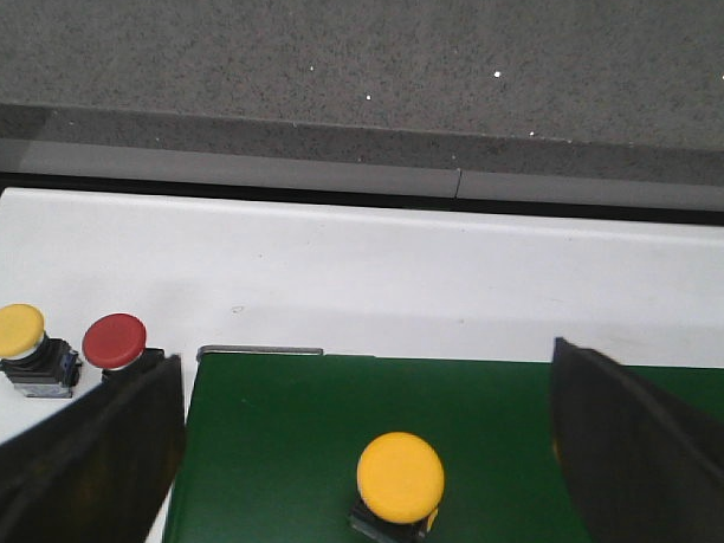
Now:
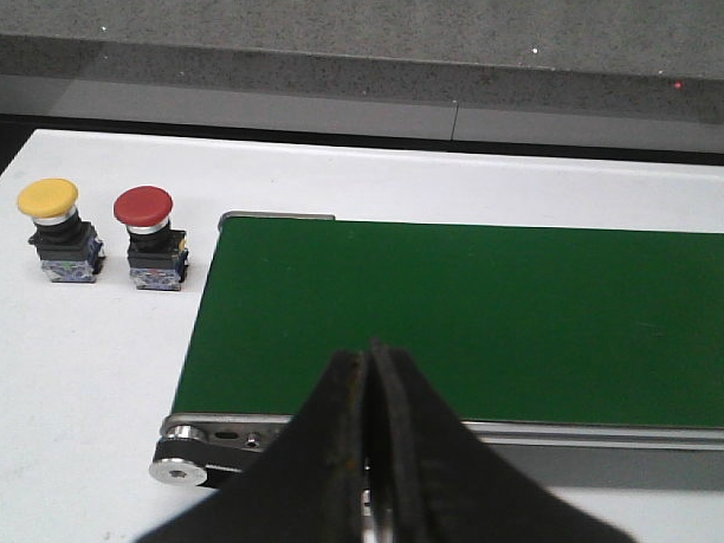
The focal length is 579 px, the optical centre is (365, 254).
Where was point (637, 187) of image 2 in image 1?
[655, 258]
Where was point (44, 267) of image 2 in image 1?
[16, 388]
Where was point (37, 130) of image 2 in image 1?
[7, 190]
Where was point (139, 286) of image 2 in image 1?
hidden
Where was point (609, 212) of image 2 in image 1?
[623, 293]
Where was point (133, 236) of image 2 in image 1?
[105, 371]
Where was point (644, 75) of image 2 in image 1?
[672, 149]
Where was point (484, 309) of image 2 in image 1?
[481, 481]
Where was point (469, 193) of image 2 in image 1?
[472, 268]
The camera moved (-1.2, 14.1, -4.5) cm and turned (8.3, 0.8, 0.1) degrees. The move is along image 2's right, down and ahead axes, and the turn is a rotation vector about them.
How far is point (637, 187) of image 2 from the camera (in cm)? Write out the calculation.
Same point in image 1: (655, 258)
Lens distortion: small
Without the rotation = (655, 258) rotated by (-8.3, -0.8, -0.1) degrees = (648, 342)
Parallax in y = 342 − 187 = 155 px
Pixels from centre = 342 − 254 = 88 px
Depth = (focal length × move down − pixels from centre × move ahead) / parallax = (579 × 14.1 − 88 × (-4.5)) / 155 = (8163.9 − (-396)) / 155 = 8559.9 / 155 = 55.2 cm
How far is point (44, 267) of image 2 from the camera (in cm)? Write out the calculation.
Same point in image 1: (16, 388)
Lens distortion: small
Without the rotation = (16, 388) rotated by (-8.3, -0.8, -0.1) degrees = (-11, 482)
Parallax in y = 482 − 267 = 215 px
Pixels from centre = 482 − 254 = 228 px
Depth = (focal length × move down − pixels from centre × move ahead) / parallax = (579 × 14.1 − 228 × (-4.5)) / 215 = (8163.9 − (-1026)) / 215 = 9189.9 / 215 = 42.7 cm
